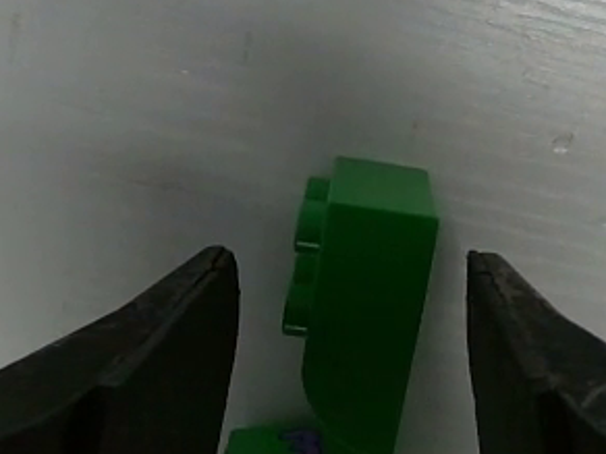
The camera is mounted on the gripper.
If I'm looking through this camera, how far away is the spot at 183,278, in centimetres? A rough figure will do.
13 cm
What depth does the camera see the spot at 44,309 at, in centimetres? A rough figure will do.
18 cm
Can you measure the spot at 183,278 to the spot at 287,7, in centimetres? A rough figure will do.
6 cm
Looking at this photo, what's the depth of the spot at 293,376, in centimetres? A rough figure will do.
18 cm
